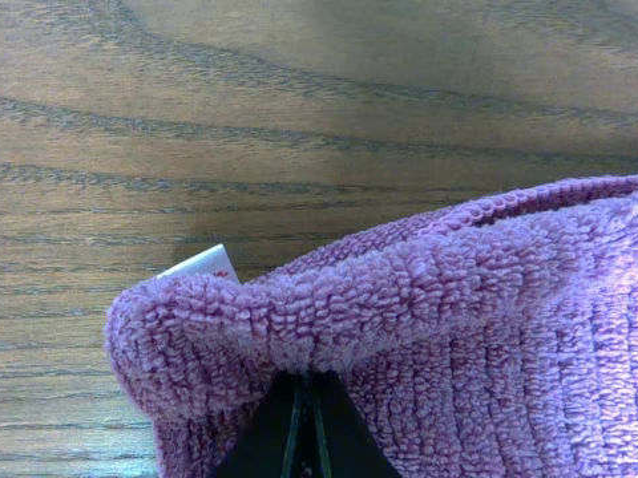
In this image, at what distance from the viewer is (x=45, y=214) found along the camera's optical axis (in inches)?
3.97

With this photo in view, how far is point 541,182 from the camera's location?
0.106 m

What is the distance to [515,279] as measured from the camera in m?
0.091

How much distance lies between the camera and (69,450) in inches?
3.83

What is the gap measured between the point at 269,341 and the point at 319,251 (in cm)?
2.6

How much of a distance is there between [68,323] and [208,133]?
5.6 centimetres

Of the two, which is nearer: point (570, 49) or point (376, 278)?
point (376, 278)

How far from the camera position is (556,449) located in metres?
0.106

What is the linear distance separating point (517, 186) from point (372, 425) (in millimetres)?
67

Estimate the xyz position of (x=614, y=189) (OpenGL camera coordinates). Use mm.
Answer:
(69, 12, -103)

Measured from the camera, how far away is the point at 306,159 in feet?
0.342

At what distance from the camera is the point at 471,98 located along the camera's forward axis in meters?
0.107

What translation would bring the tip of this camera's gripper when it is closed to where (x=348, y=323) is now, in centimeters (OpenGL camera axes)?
(1.0, 1.7, 0.9)

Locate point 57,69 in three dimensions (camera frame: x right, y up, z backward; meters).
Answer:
(-0.064, 0.042, -0.103)

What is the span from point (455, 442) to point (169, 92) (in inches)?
4.31

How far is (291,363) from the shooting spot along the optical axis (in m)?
0.090

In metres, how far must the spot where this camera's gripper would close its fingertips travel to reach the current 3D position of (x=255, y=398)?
0.010

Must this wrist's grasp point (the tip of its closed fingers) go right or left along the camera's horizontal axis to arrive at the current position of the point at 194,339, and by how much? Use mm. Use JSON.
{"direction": "left", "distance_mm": 21}

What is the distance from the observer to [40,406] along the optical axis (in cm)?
9.8

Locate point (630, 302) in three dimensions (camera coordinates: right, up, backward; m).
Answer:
(0.075, -0.015, -0.105)

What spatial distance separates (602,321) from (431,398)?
0.045m
